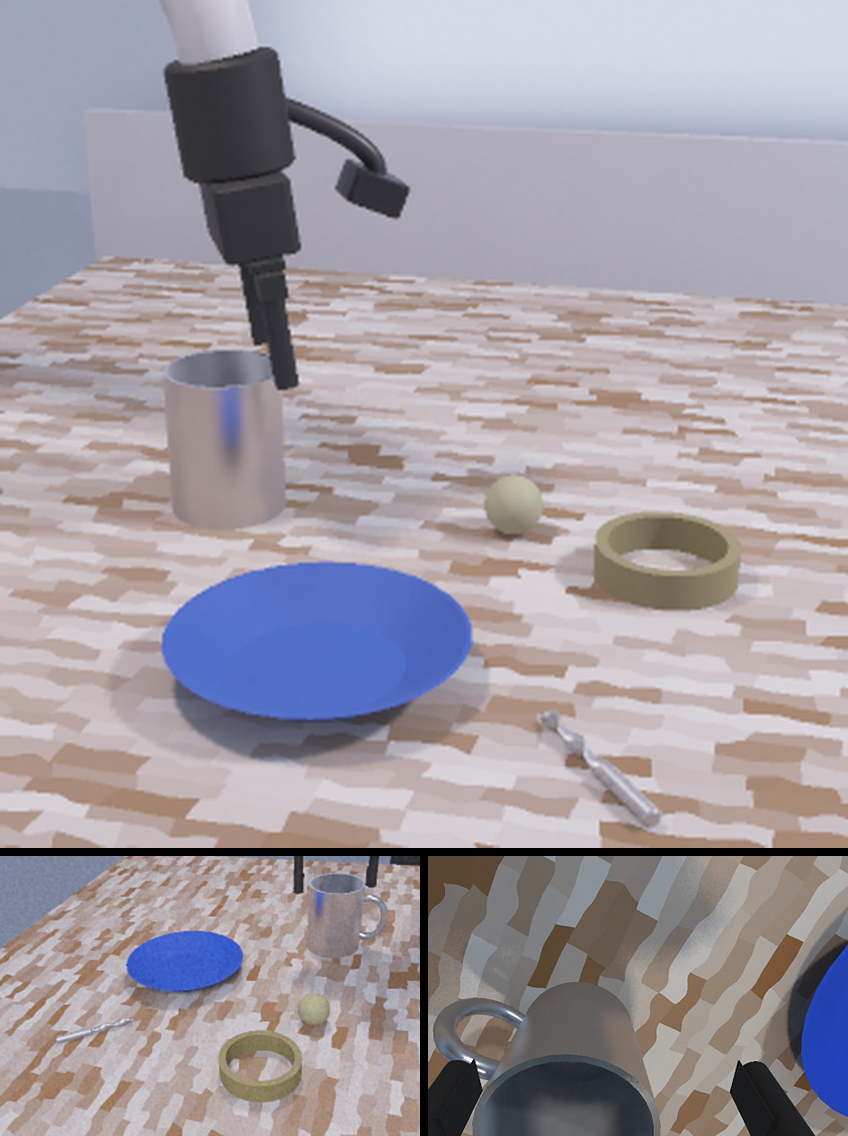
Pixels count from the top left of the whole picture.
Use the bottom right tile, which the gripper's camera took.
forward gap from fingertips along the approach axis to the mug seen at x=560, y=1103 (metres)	0.065
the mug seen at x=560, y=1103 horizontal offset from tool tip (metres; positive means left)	0.031
